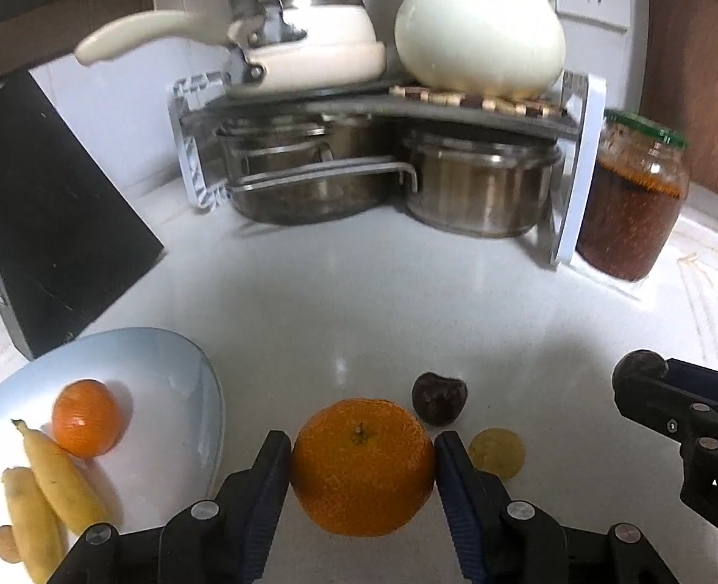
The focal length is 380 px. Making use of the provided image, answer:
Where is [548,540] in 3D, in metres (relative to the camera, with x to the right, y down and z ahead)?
(0.039, 0.048, 0.056)

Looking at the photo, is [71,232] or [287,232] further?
[287,232]

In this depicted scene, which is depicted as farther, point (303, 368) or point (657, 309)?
point (657, 309)

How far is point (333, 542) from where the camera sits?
0.453ft

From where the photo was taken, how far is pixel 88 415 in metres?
0.156

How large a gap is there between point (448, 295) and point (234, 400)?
0.550 ft

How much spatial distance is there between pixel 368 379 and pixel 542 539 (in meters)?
0.161

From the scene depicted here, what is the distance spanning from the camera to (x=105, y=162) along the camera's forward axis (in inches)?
13.31

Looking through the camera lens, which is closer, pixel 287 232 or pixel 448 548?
pixel 448 548

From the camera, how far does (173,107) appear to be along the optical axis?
32.9 cm

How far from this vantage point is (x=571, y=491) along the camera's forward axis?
5.75 inches

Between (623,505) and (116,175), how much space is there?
0.534 metres

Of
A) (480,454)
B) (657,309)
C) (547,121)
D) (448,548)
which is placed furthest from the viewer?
(657,309)

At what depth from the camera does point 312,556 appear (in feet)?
0.435

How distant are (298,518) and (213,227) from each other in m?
0.331

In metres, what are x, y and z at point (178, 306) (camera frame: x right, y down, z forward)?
(-0.148, 0.008, 0.283)

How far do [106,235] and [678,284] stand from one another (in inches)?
21.73

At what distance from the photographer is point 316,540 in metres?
0.139

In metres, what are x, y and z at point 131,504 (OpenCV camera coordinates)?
(-0.119, 0.105, 0.144)

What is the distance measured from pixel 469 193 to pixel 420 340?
0.507 feet

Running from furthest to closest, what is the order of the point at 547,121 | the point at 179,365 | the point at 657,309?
the point at 657,309
the point at 547,121
the point at 179,365

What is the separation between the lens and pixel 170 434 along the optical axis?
0.179 meters

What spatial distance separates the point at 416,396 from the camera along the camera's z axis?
0.183 m
